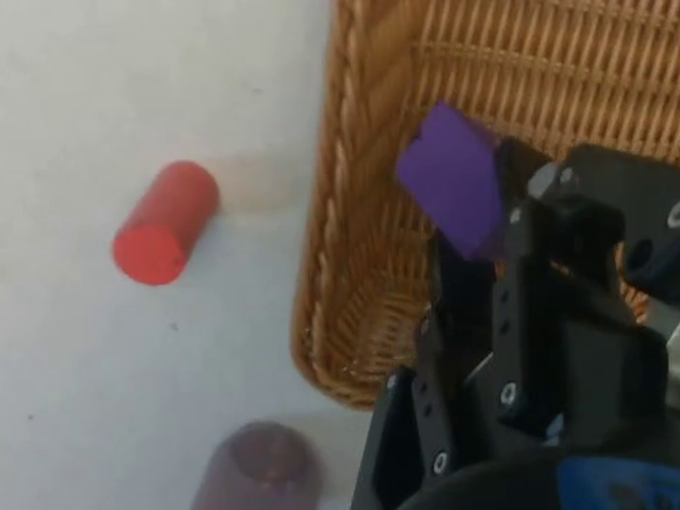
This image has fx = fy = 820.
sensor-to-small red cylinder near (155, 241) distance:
32.6 centimetres
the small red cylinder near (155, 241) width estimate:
2.7 centimetres
